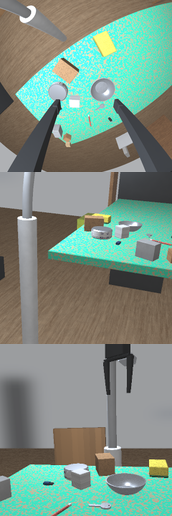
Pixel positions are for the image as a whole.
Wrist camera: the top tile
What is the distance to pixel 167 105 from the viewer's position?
163.5 centimetres

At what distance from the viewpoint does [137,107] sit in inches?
18.40

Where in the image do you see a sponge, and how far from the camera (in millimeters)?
[104,43], 310 millimeters

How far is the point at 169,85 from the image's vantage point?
1.409ft

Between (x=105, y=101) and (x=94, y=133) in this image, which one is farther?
(x=94, y=133)

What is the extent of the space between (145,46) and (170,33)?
0.830ft

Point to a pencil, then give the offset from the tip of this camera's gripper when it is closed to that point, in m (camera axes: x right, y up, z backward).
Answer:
(89, 120), offset (0.019, -0.164, -0.349)

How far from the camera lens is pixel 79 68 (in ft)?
1.229

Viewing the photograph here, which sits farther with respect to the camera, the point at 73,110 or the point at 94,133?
the point at 94,133

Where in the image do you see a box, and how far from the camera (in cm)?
(65,70), 31.5 cm

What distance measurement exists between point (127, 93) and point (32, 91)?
0.482 meters

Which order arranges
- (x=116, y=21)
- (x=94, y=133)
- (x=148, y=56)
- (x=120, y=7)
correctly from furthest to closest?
(x=120, y=7) → (x=94, y=133) → (x=148, y=56) → (x=116, y=21)

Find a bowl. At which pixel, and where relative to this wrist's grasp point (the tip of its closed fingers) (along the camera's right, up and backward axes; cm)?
[102, 89], offset (7.3, 0.7, -28.9)

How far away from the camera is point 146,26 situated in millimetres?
308

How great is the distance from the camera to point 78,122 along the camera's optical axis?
481 mm

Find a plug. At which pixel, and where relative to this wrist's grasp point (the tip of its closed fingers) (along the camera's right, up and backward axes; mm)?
(110, 119), offset (135, -163, -349)

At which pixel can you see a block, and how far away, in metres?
[74,101], 0.376 metres

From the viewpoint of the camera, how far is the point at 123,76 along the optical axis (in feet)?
1.301

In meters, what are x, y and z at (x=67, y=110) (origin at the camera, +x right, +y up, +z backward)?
(-0.095, -0.124, -0.446)

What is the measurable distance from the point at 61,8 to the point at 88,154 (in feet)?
10.913

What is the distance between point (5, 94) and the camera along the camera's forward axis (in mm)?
1242

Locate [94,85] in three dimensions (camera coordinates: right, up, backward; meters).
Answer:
(0.038, 0.002, -0.396)

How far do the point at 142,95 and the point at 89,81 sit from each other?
30.9cm
